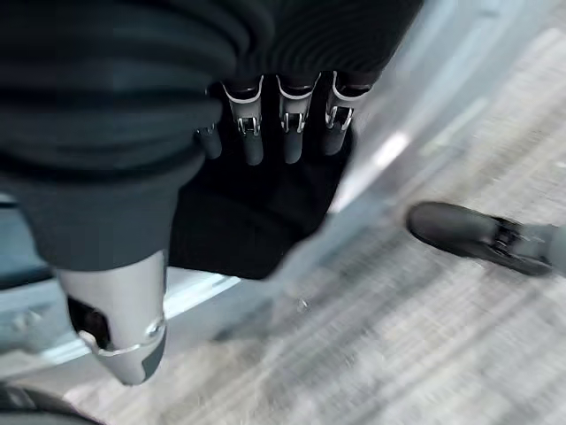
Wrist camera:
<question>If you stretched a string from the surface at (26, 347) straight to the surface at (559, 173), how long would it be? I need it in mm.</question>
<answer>Around 646 millimetres</answer>
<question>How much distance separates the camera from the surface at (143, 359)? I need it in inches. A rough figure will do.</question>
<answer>Around 3 inches</answer>
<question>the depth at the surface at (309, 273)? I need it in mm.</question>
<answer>Around 470 millimetres</answer>
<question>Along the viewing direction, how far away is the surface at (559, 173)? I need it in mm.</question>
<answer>Around 414 millimetres</answer>
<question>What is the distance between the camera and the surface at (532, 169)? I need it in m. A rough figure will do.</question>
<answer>Around 0.42 metres</answer>
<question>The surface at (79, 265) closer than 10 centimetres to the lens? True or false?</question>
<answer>True</answer>
